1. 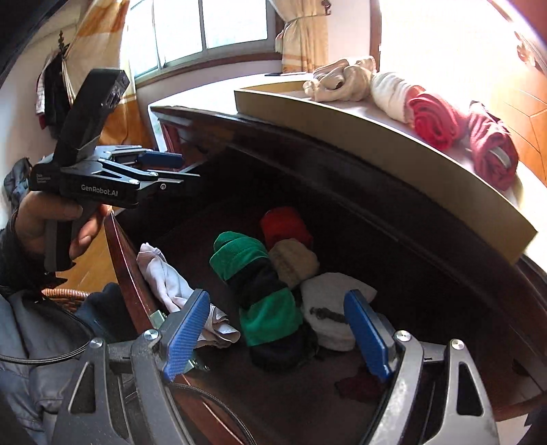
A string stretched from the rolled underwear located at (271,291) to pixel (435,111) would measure 24.2 cm.
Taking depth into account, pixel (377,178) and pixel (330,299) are 12.2 cm apart.
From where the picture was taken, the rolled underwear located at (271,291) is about 17.6 cm away.
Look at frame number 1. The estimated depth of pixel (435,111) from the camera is 13.8 cm.
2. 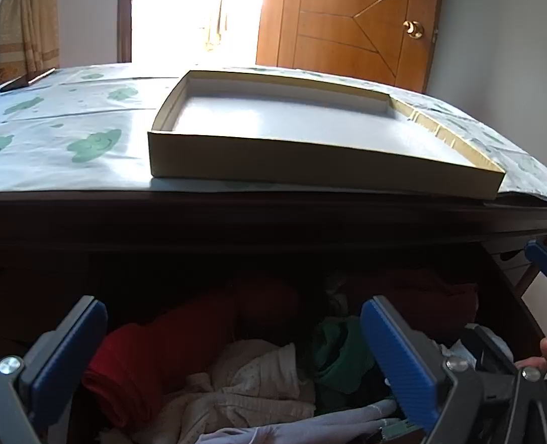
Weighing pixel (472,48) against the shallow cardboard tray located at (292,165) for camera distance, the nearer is the shallow cardboard tray located at (292,165).
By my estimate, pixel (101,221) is 17.4 cm from the camera.
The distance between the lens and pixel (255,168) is 19.2 cm.
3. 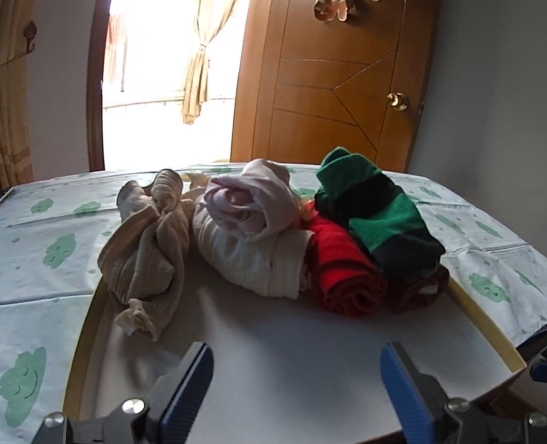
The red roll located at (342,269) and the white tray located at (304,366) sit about 7.7 cm from each other.
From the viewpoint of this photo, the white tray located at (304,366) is 19.0 cm away.
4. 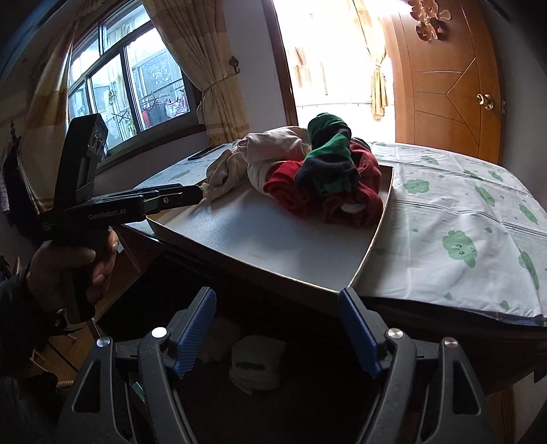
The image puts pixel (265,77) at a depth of 99.7 cm.
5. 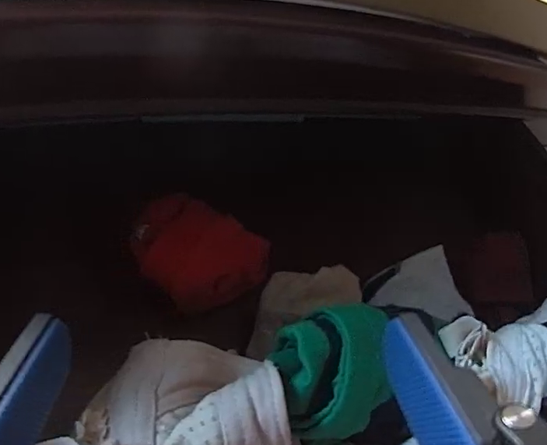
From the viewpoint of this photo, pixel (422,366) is 9.8 cm away.
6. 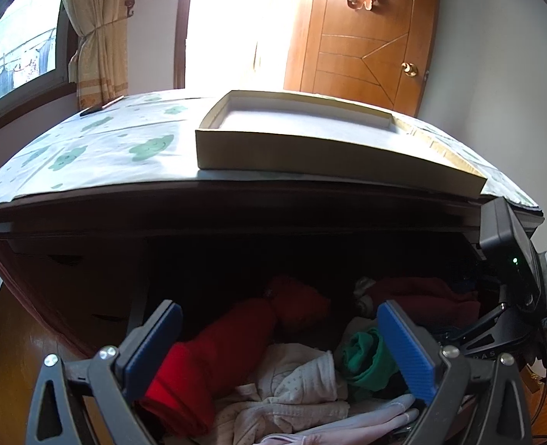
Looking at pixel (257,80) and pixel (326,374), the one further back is pixel (257,80).
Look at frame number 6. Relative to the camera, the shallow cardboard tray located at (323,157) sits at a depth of 17.0 cm.
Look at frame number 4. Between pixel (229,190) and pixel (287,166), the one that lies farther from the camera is pixel (229,190).
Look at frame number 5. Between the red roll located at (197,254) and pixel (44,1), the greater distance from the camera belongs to the red roll located at (197,254).
